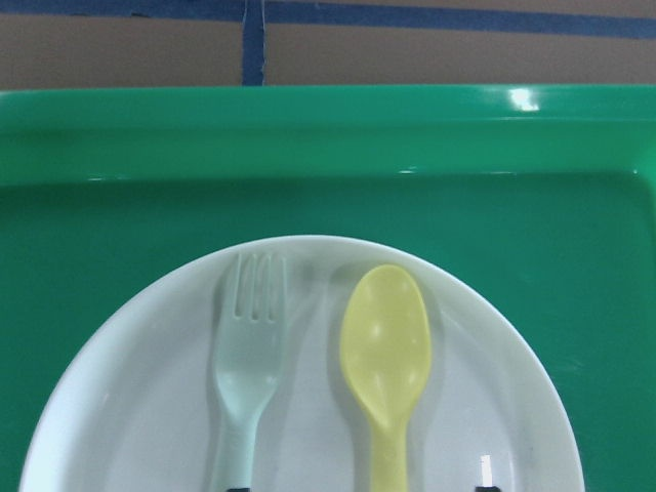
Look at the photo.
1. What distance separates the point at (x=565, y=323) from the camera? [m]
About 0.189 metres.
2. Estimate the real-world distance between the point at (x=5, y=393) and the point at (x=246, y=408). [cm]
Roughly 9.0 centimetres in a straight line.
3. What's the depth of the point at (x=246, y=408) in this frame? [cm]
17.1 centimetres.
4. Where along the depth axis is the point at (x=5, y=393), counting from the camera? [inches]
Roughly 6.9 inches.
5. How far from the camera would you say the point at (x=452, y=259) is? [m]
It's 0.190 metres away.
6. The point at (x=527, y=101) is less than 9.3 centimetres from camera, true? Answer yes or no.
No
